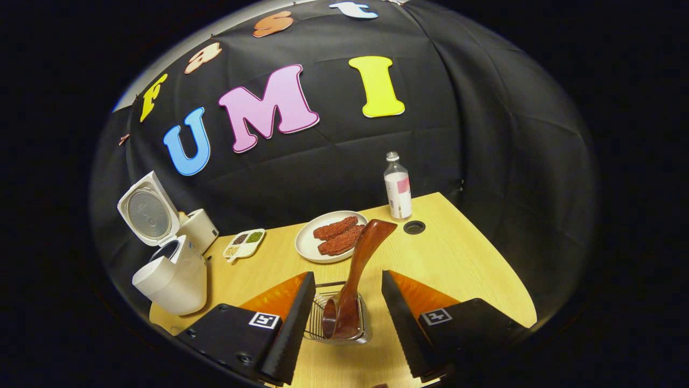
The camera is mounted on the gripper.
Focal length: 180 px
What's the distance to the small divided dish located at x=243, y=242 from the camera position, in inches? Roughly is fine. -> 20 inches.
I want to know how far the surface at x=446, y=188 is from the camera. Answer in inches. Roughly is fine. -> 26 inches.
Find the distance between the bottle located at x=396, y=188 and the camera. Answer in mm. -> 381 millimetres.
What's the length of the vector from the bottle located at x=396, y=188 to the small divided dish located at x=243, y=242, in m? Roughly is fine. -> 0.53 metres.
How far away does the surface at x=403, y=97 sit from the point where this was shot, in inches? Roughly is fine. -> 19 inches.
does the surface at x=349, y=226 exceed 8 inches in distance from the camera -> Yes.
